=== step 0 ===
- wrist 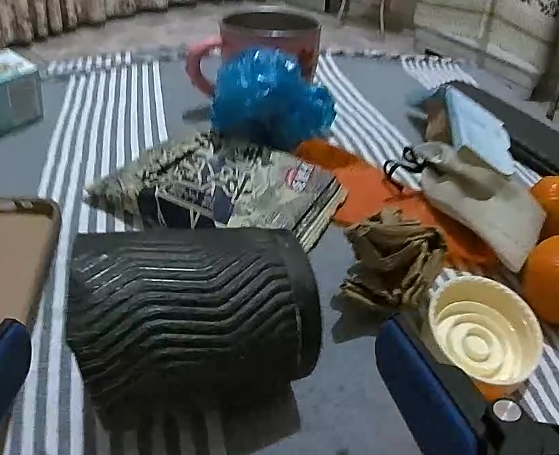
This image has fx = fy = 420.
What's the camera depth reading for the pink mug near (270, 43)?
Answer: 27.4 centimeters, roughly.
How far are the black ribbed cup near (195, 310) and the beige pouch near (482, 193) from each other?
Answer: It's about 19.2 centimeters.
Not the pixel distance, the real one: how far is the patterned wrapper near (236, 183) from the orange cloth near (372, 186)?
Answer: roughly 8.7 centimeters
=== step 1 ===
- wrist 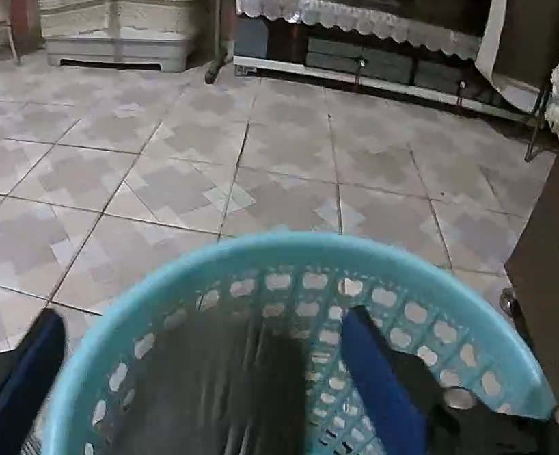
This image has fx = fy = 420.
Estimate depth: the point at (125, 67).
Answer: About 182.2 centimeters from the camera.
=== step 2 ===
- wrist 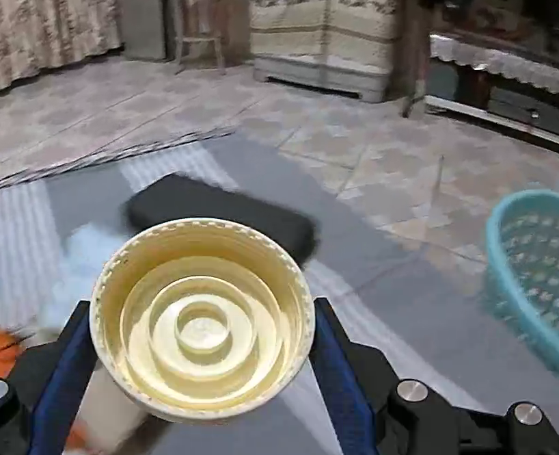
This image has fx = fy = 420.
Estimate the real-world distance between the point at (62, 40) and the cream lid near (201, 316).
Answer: I get 288.5 centimeters.
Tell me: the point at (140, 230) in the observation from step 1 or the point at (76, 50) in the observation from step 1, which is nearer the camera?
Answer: The nearer one is the point at (140, 230) in the observation from step 1.
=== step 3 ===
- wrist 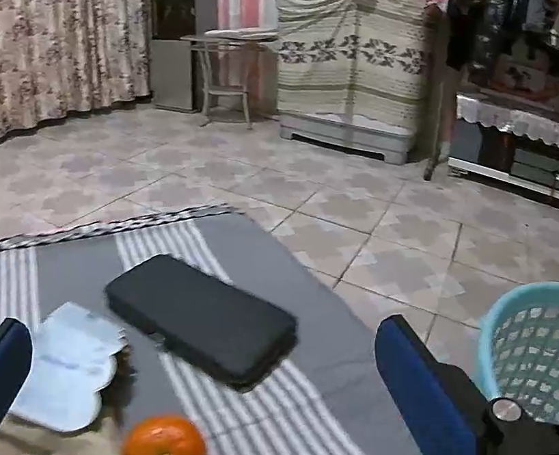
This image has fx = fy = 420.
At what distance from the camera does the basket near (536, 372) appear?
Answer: 40.1 centimeters, roughly.
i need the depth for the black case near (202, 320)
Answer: The camera is 31.7 centimeters from the black case near (202, 320).
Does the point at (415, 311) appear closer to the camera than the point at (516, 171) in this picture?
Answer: yes
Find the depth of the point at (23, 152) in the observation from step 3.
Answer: It's 198.5 centimeters away.
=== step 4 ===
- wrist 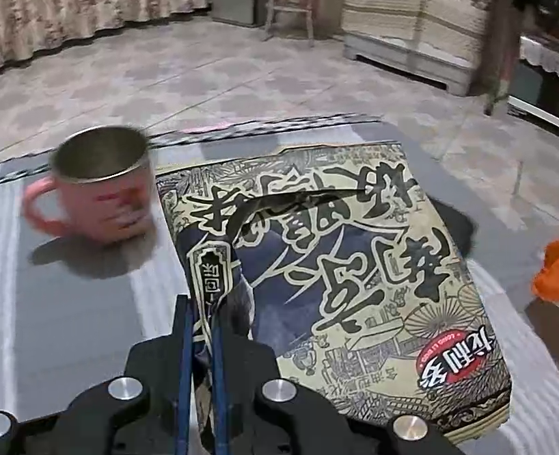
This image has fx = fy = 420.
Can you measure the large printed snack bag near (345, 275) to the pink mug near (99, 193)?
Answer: My estimate is 20.0 centimeters.
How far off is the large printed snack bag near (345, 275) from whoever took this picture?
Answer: That's 12.4 centimeters.
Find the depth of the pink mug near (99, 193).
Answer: Roughly 26.2 centimeters.
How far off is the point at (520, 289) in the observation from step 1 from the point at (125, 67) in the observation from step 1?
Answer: ~184.9 centimeters
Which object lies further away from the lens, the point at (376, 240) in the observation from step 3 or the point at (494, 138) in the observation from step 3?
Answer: The point at (494, 138) in the observation from step 3 sits farther back.
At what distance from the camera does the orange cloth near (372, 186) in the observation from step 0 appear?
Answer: It's about 26.2 centimeters away.
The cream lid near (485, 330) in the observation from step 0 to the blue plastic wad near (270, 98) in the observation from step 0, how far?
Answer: roughly 17.6 centimeters
